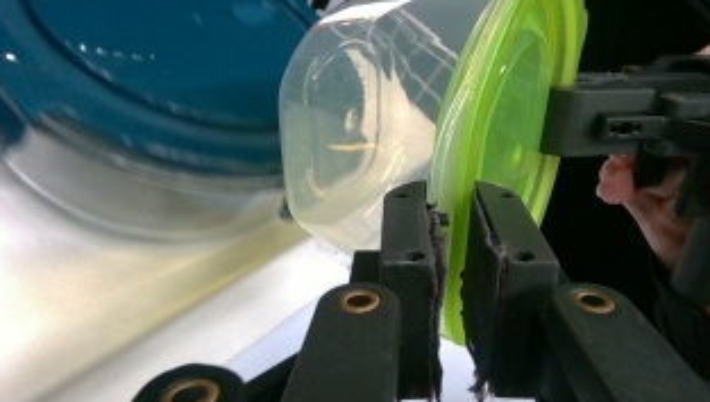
<question>Which is at a greater distance from the camera, the surface at (674, 235) or the surface at (193, 325)?</question>
<answer>surface at (193, 325)</answer>
<question>Is the separation between the surface at (153, 355) and the camera under 0.24 metres? (Y/N)</question>
<answer>N</answer>
<question>Could you work out the distance between the surface at (674, 235) and the surface at (30, 191)? Report lengths in metres.</question>
<answer>0.449</answer>
<question>Say whether the surface at (302, 300) sits closer to the lens than the surface at (227, 5) does. (Y/N)</question>
<answer>N</answer>
